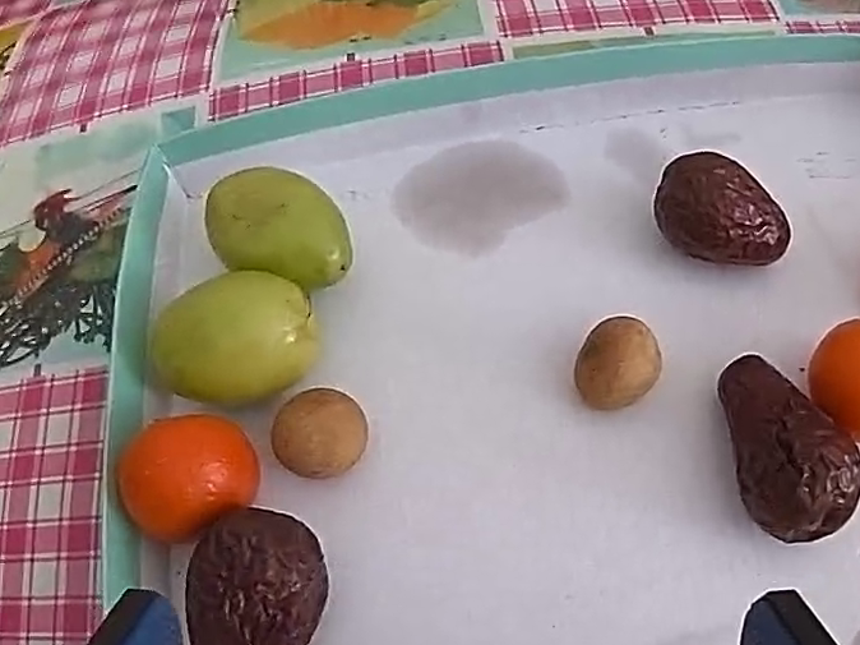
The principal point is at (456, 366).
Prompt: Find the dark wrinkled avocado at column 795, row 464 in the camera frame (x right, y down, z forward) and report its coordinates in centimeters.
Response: 8.6, 1.9, 18.5

